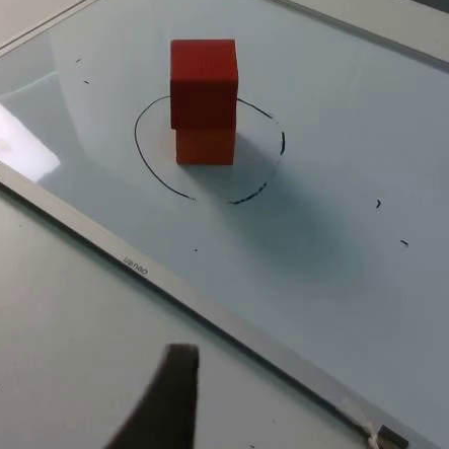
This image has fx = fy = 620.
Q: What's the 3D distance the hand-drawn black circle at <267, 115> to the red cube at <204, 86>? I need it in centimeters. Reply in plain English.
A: The Euclidean distance from the hand-drawn black circle at <267, 115> to the red cube at <204, 86> measures 13.6 cm.
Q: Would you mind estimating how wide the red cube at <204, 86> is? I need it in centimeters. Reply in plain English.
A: To grasp the red cube at <204, 86>, the gripper must open about 4.8 cm.
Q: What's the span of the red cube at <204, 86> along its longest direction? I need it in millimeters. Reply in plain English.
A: In the real world, the longest dimension of the red cube at <204, 86> is about 101 mm.
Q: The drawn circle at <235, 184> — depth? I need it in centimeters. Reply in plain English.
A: The z-distance from the camera to the drawn circle at <235, 184> is 51.3 cm.
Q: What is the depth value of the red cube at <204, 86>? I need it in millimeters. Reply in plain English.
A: In camera coordinates, the red cube at <204, 86> has a depth of 450 mm.
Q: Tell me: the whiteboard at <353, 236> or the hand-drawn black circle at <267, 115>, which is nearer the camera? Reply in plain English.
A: Measured from the camera, the closer of the whiteboard at <353, 236> and the hand-drawn black circle at <267, 115> is the whiteboard.
